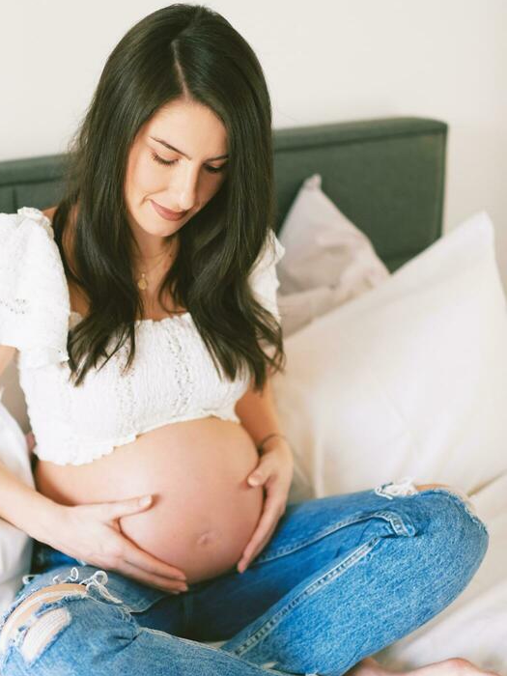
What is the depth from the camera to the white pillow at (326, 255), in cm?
197.2
